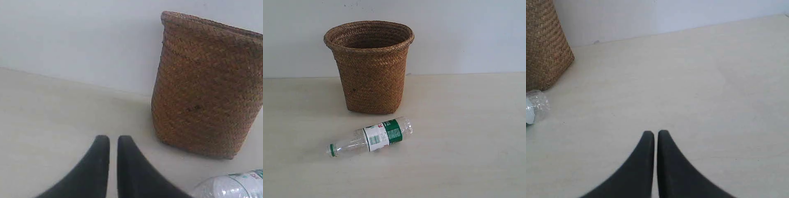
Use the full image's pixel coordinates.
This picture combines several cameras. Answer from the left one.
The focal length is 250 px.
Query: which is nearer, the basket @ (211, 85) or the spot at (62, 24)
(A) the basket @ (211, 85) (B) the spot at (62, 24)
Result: (A) the basket @ (211, 85)
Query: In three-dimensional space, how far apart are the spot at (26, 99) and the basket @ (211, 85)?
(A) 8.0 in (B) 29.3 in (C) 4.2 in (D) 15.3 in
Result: (D) 15.3 in
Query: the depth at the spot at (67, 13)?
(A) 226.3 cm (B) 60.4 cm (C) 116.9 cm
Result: (B) 60.4 cm
